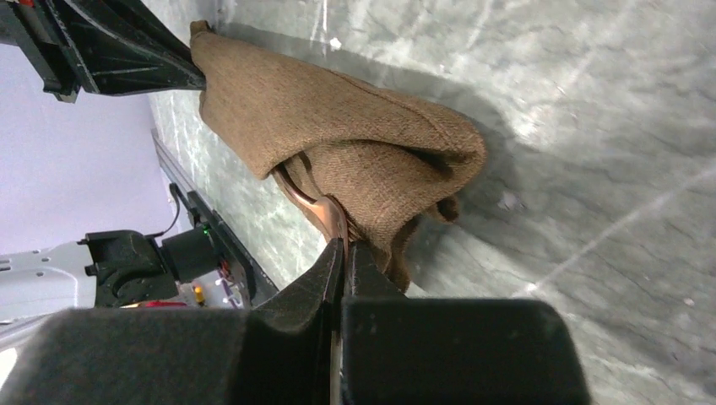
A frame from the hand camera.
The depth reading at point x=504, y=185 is 13.1cm.
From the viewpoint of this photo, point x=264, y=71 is 18.9cm away.
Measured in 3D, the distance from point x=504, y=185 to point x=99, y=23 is 25.8cm.
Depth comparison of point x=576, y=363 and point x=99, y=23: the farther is point x=99, y=23.
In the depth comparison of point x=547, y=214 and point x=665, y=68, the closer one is point x=665, y=68.
